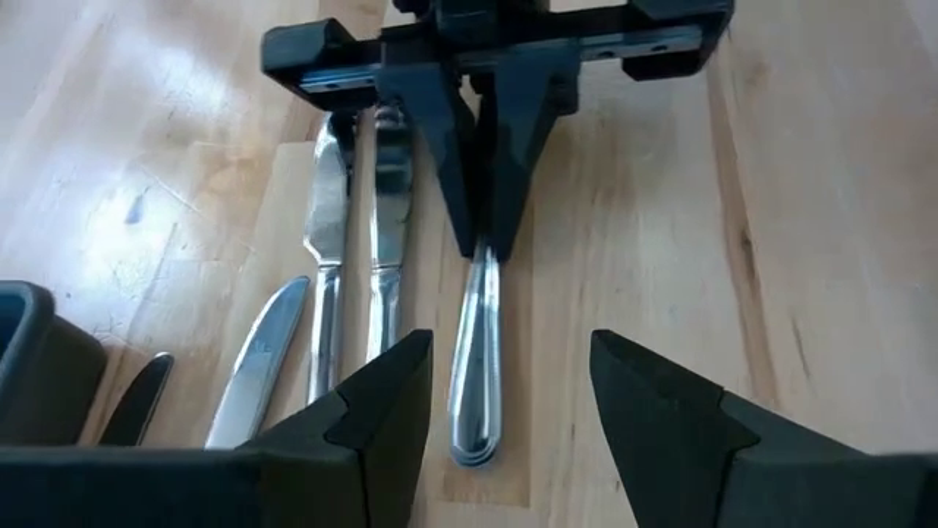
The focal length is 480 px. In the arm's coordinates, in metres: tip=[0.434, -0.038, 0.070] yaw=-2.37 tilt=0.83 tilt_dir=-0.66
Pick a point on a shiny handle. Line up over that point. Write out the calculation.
Shiny handle: at (474, 383)
Going straight down, the gripper lands at: (531, 410)
Error right in the picture ≈ -0.021 m
Error up in the picture ≈ 0.010 m
Picture right, in the arm's axes = (cos(yaw), sin(yaw)) = (cos(-2.37), sin(-2.37)) = (-0.717, -0.697)
Picture up, in the arm's axes = (-sin(yaw), cos(yaw)) = (0.697, -0.717)
Move = error right × picture right + error up × picture up = -0.021 × (-0.717, -0.697) + 0.010 × (0.697, -0.717) = (0.022, 0.007) m
New position = tip + move = (0.434, -0.038) + (0.022, 0.007) = (0.456, -0.031) m
Distance to move = √(0.022² + 0.007²) = 0.023 m
Already lined up (within 0.02 m)? 0.023 ≥ 0.02, so no
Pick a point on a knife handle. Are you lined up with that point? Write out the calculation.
Knife handle: at (327, 301)
Going straight down, the gripper lands at: (531, 410)
Error right in the picture ≈ -0.083 m
Error up in the picture ≈ 0.046 m
Picture right, in the arm's axes = (cos(yaw), sin(yaw)) = (cos(-2.37), sin(-2.37)) = (-0.717, -0.697)
Picture up, in the arm's axes = (-sin(yaw), cos(yaw)) = (0.697, -0.717)
Move = error right × picture right + error up × picture up = -0.083 × (-0.717, -0.697) + 0.046 × (0.697, -0.717) = (0.092, 0.025) m
New position = tip + move = (0.434, -0.038) + (0.092, 0.025) = (0.526, -0.013) m
Distance to move = √(0.092² + 0.025²) = 0.095 m
Lined up (within 0.02 m)? 0.095 ≥ 0.02, so no
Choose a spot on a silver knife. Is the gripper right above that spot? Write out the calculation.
Silver knife: at (245, 398)
Going straight down, the gripper lands at: (531, 410)
Error right in the picture ≈ -0.113 m
Error up in the picture ≈ 0.007 m
Picture right, in the arm's axes = (cos(yaw), sin(yaw)) = (cos(-2.37), sin(-2.37)) = (-0.717, -0.697)
Picture up, in the arm's axes = (-sin(yaw), cos(yaw)) = (0.697, -0.717)
Move = error right × picture right + error up × picture up = -0.113 × (-0.717, -0.697) + 0.007 × (0.697, -0.717) = (0.086, 0.074) m
New position = tip + move = (0.434, -0.038) + (0.086, 0.074) = (0.520, 0.036) m
Distance to move = √(0.086² + 0.074²) = 0.113 m
Lined up (within 0.02 m)? 0.113 ≥ 0.02, so no
